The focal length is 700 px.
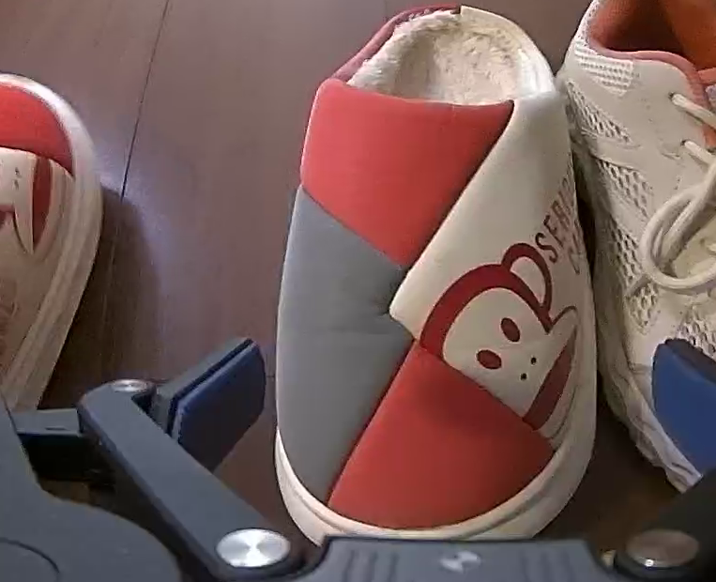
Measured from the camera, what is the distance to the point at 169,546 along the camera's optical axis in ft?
0.234

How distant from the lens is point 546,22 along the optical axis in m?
0.399

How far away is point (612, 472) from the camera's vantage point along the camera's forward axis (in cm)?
25.7

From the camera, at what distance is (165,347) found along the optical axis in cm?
30.7

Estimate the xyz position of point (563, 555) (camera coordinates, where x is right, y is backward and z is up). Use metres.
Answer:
(0.018, -0.060, -0.025)

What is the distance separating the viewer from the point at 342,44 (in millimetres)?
400

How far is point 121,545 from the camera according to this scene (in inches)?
2.43

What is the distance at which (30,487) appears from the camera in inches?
2.75

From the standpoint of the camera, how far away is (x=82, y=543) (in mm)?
61

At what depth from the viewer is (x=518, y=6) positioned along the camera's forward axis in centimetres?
40.9
